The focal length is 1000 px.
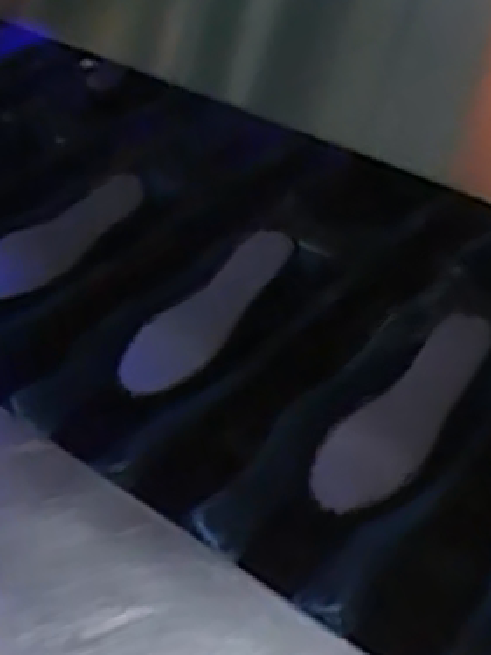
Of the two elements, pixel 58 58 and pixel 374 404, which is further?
pixel 58 58

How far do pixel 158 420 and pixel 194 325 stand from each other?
0.297 feet

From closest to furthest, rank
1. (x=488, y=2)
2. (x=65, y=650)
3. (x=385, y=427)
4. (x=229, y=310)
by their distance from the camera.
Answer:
(x=65, y=650)
(x=488, y=2)
(x=385, y=427)
(x=229, y=310)

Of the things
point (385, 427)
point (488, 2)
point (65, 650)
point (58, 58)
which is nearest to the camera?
point (65, 650)

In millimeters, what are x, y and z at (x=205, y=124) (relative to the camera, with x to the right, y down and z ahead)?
(-47, -240, 1169)

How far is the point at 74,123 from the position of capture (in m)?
1.19

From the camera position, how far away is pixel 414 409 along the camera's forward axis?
803mm

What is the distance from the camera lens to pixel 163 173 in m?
1.19

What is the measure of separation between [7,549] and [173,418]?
213 millimetres

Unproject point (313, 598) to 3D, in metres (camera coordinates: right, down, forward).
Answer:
(0.045, 0.181, 0.704)

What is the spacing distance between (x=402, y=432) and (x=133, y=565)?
0.24m

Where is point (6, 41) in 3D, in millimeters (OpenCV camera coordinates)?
(-328, -392, 1328)

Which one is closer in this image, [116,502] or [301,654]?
[301,654]

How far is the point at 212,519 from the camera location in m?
0.76

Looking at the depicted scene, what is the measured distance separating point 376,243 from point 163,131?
1.070 feet

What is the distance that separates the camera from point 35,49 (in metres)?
1.27

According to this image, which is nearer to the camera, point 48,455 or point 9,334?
point 48,455

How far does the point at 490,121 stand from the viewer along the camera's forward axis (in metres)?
0.78

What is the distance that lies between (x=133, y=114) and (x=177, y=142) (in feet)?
0.21

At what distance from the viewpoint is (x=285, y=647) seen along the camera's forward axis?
0.63 metres

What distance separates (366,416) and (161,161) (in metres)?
0.50

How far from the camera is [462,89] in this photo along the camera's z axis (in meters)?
0.76

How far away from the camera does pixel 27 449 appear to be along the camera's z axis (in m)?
0.73
